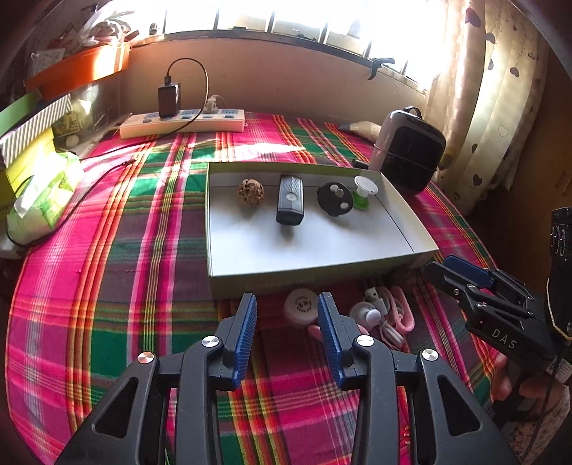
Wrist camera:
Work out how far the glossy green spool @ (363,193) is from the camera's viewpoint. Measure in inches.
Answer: Around 10.5 in.
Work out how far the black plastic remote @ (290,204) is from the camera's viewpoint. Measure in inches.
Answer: Around 8.6 in.
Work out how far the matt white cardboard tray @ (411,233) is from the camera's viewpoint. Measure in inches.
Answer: Around 9.8 in.
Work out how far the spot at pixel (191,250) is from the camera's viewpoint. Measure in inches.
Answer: Around 7.4 in.
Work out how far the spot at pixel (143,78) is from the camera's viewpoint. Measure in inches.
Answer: Around 14.0 in.
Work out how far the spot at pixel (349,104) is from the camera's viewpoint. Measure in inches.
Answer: Around 21.1 in.
